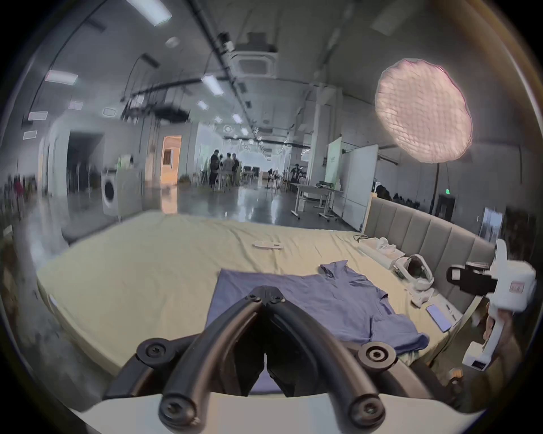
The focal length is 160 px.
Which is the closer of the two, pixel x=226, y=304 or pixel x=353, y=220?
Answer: Should be pixel x=226, y=304.
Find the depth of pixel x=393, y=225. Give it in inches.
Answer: Somewhere near 37.6 inches.
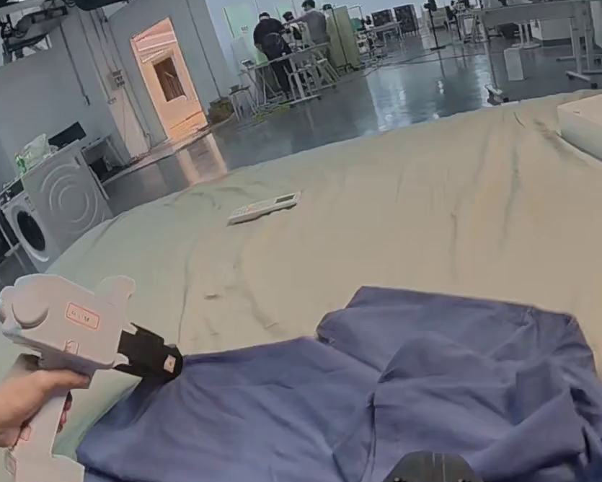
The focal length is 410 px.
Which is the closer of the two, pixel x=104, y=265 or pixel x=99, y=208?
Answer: Should be pixel x=104, y=265.
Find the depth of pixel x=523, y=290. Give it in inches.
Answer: Somewhere near 14.5 inches.
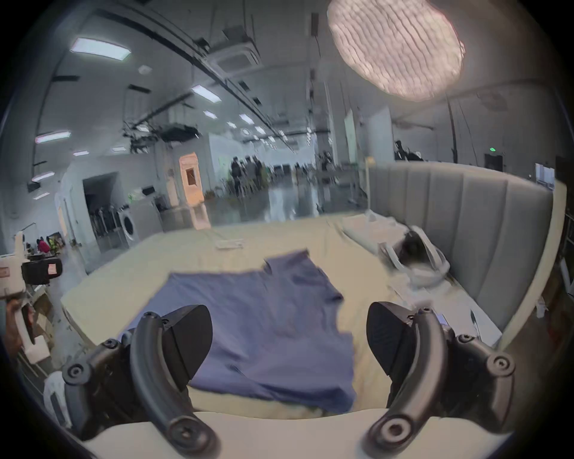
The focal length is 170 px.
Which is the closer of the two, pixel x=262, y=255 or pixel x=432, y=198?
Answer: Should be pixel x=432, y=198.
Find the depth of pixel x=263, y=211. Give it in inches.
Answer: Somewhere near 148.7 inches.
